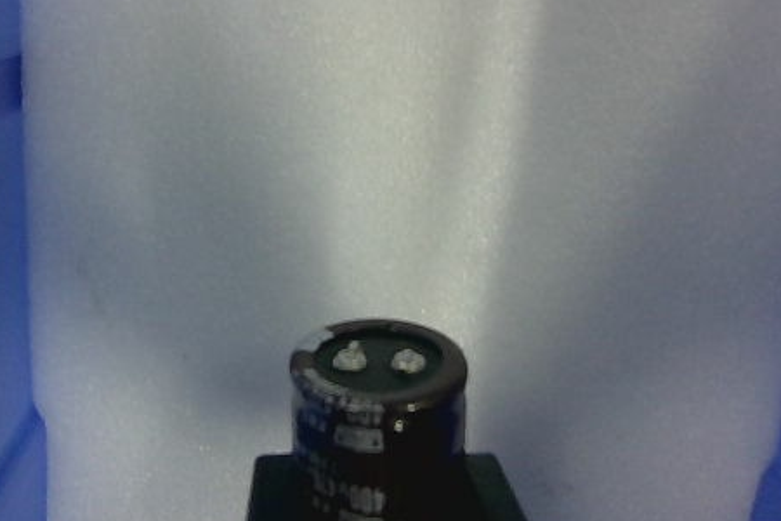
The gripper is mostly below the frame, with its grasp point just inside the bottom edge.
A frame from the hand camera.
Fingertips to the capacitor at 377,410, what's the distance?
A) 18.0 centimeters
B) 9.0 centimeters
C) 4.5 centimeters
C)
